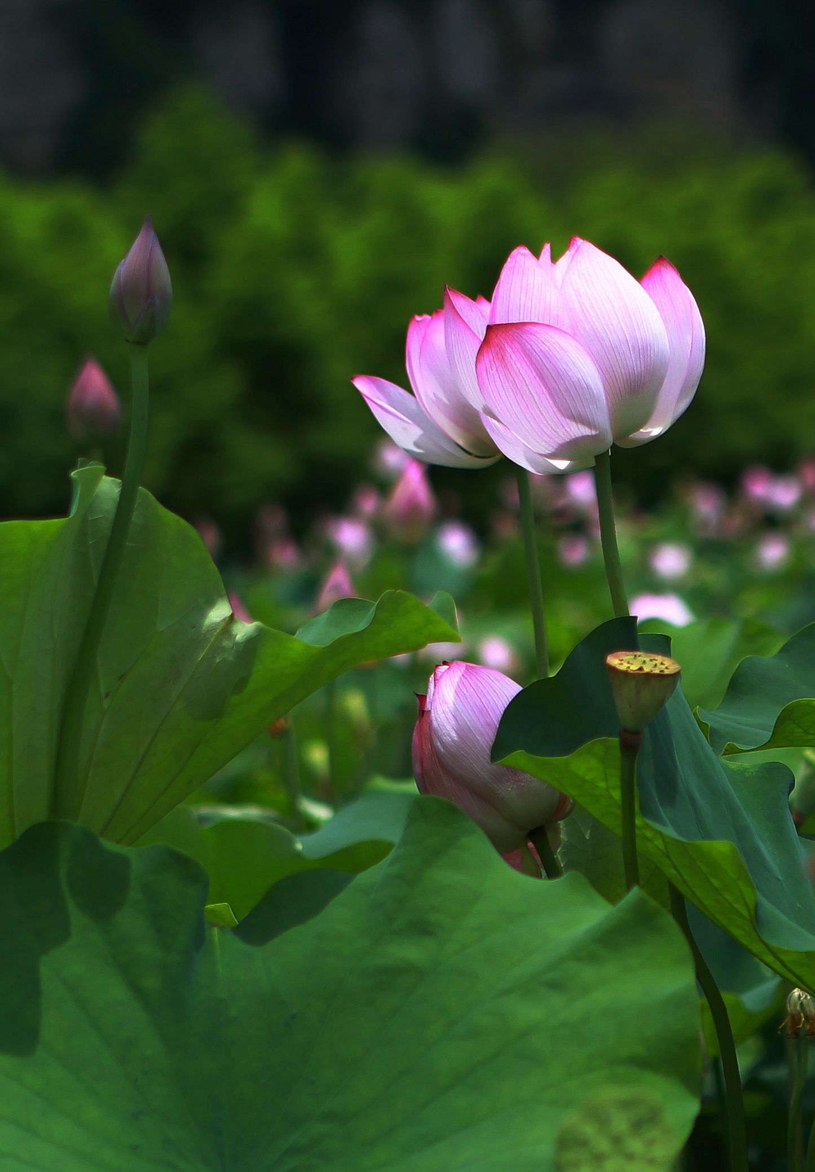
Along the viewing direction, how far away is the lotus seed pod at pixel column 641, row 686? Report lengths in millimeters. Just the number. 959
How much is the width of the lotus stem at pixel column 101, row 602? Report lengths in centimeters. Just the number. 1.1
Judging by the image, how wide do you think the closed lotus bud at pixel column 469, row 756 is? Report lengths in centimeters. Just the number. 8.5
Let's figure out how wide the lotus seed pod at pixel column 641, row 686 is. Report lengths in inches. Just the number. 1.7
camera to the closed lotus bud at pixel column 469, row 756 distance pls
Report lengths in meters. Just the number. 1.098
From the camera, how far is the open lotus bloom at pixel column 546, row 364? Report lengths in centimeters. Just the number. 110.3
